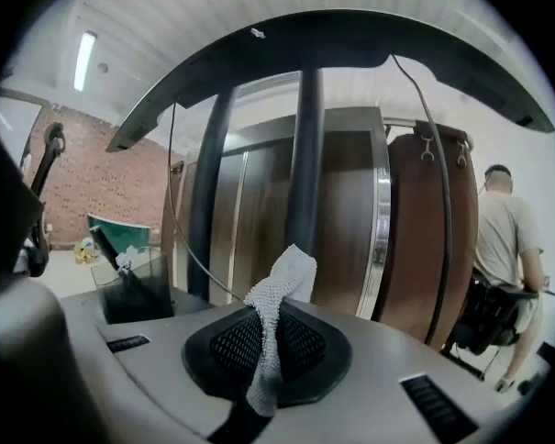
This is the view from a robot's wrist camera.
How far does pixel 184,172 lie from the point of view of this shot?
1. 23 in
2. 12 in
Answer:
1. 23 in
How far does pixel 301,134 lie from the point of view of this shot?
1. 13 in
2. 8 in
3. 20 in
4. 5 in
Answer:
2. 8 in
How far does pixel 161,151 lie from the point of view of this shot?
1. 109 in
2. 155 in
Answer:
1. 109 in
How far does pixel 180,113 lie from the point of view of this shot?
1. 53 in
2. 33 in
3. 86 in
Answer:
3. 86 in
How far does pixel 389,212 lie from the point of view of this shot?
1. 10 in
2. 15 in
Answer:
1. 10 in
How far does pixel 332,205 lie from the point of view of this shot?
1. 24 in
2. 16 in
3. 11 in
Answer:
3. 11 in
